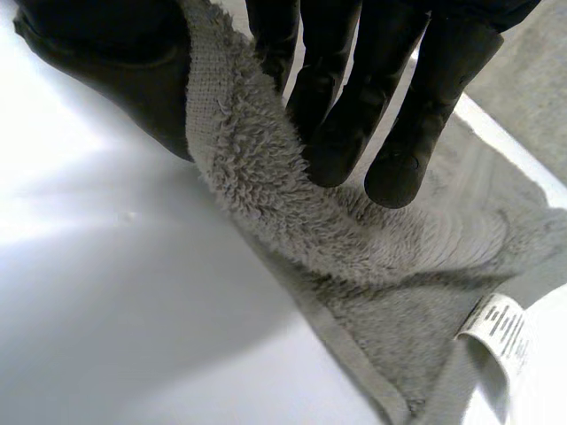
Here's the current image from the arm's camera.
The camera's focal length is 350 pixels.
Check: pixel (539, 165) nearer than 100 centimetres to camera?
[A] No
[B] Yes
B
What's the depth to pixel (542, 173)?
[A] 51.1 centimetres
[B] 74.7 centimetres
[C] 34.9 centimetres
A
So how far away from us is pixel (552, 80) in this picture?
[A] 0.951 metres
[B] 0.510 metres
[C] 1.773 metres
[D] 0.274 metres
B
